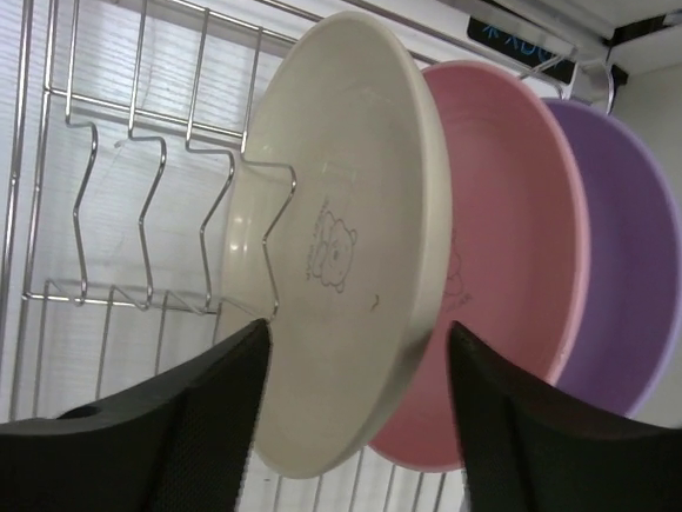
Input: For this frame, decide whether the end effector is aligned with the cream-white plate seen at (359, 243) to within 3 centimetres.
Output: yes
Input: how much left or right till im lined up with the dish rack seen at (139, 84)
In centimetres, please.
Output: Approximately 13.3 centimetres left.
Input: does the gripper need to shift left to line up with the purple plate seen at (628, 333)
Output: no
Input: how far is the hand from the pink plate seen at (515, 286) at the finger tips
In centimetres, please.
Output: 8.0 centimetres from the fingertips.
